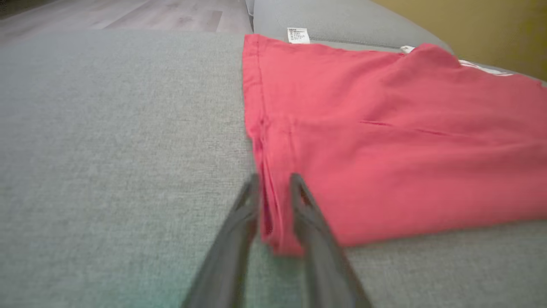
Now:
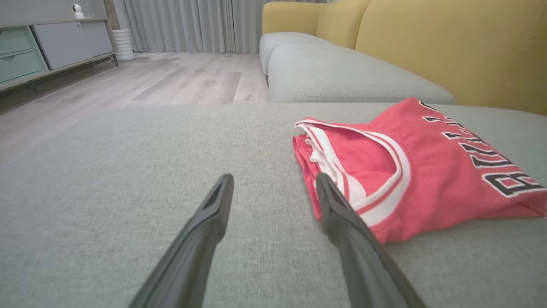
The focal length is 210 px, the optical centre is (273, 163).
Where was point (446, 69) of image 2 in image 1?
[452, 22]
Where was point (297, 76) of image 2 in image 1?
[289, 12]
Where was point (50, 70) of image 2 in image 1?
out of view
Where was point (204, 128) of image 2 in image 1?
[172, 53]
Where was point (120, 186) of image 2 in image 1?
[48, 121]
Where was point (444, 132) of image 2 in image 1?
moved
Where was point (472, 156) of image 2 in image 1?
moved
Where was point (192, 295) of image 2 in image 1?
on the gripper
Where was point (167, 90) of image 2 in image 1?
[134, 27]
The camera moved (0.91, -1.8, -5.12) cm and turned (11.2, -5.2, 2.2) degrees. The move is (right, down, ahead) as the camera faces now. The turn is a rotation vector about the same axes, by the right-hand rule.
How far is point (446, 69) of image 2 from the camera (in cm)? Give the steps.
Same point in image 1: (452, 22)
Lens distortion: too large to triangulate
Depth by eye: about 73.1 cm
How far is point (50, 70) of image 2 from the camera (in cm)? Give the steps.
Same point in image 1: out of view, so can't triangulate
Depth by eye: about 153.5 cm
